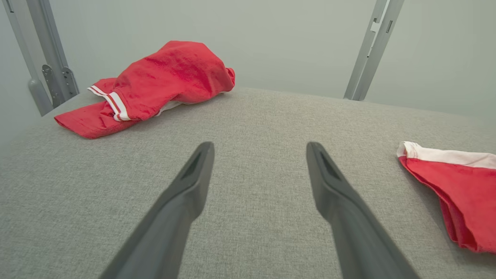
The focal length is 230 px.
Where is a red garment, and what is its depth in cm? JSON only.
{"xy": [182, 76], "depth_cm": 35.9}
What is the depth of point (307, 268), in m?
0.186
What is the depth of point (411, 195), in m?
0.254
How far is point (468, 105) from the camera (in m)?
0.780
